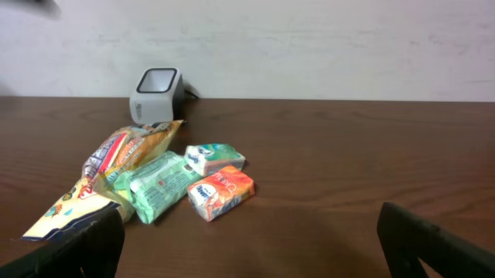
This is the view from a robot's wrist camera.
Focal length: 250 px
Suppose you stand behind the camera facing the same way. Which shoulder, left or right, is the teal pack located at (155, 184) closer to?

left

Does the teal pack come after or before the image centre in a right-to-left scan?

after

